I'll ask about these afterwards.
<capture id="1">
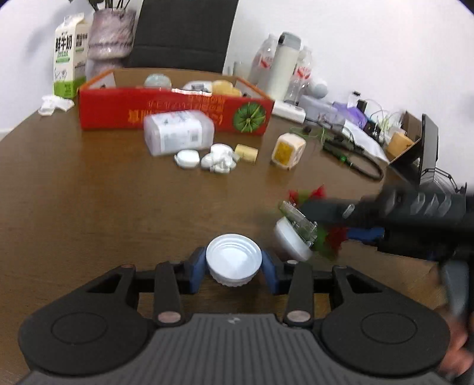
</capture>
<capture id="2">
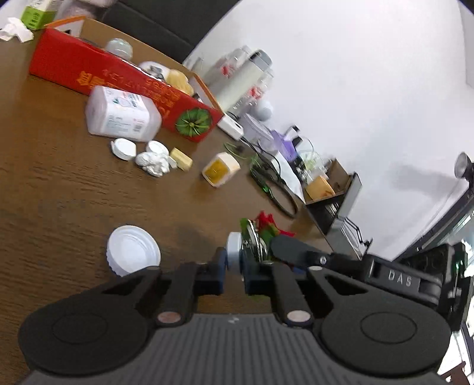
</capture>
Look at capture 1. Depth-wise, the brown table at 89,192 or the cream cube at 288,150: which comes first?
The brown table
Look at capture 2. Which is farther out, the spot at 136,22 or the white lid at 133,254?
The spot at 136,22
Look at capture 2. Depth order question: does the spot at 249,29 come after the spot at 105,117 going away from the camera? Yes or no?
Yes
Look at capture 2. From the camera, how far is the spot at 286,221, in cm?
About 44.4 centimetres
